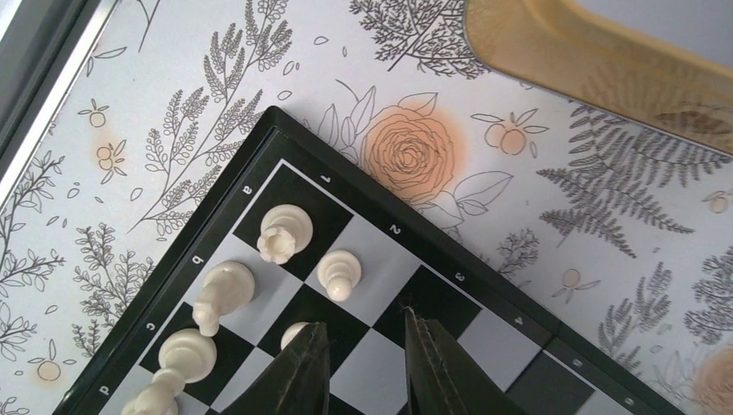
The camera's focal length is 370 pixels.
Point (592, 213) lies at roughly 15.9 centimeters from the camera.
The range from the camera to point (589, 65) is 14.7 centimeters.
The real-world distance between point (629, 236) and point (87, 126) is approximately 22.7 centimeters.
The photo places point (276, 157) at a depth of 13.0 centimeters.
